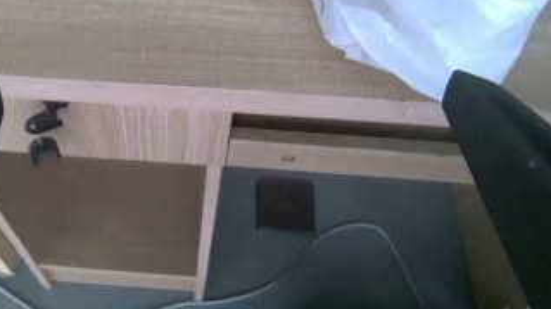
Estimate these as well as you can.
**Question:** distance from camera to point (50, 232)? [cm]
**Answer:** Close to 91.1 cm.

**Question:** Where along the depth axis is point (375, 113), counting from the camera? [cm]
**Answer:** 43.9 cm.

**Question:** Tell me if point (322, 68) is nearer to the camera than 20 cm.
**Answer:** no

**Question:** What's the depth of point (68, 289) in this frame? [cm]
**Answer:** Estimated at 99.2 cm.

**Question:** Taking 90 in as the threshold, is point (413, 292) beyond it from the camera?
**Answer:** no

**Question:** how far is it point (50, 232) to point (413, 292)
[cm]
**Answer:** Estimated: 65.4 cm.

